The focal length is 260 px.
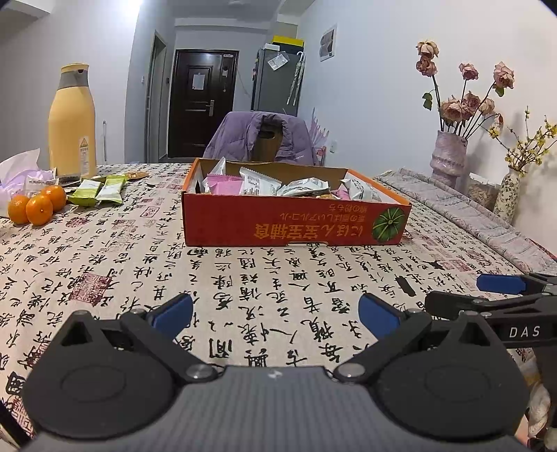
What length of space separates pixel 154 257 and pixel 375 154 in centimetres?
150.4

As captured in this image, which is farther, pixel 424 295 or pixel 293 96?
pixel 293 96

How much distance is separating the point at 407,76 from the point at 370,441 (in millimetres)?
1519

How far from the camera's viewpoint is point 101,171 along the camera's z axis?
618mm

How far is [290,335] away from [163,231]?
0.772 feet

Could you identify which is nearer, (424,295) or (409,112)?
(424,295)

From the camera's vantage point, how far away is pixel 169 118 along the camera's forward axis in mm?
4182

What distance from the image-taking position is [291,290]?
0.858 feet

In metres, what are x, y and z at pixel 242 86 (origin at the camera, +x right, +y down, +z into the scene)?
(-0.623, -2.691, 4.244)

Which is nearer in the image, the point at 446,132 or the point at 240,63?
the point at 446,132

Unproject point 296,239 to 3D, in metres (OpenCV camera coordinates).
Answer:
(0.026, 0.009, 0.342)

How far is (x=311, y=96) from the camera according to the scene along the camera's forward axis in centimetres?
252.9

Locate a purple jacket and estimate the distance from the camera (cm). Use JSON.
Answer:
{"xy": [235, 137], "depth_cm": 126.4}

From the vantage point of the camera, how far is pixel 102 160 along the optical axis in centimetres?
233.4

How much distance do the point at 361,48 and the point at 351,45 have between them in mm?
204

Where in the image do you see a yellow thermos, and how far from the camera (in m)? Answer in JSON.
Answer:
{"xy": [71, 122], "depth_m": 0.432}

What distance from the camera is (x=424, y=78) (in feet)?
3.14

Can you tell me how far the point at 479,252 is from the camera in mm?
403

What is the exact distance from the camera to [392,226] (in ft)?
1.21

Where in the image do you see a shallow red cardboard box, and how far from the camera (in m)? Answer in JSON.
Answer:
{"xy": [292, 223], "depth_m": 0.328}
